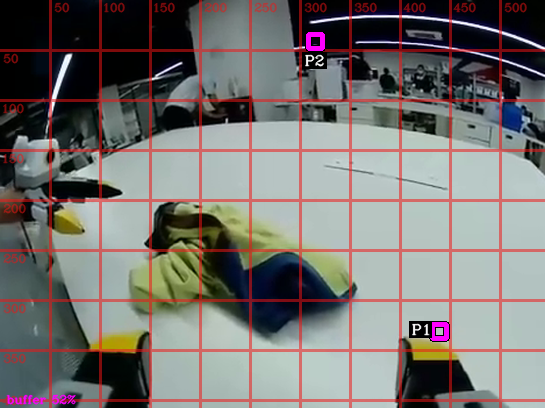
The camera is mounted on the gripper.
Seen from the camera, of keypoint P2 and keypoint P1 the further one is keypoint P2.
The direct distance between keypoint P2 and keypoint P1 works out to six hundred eighteen centimetres.
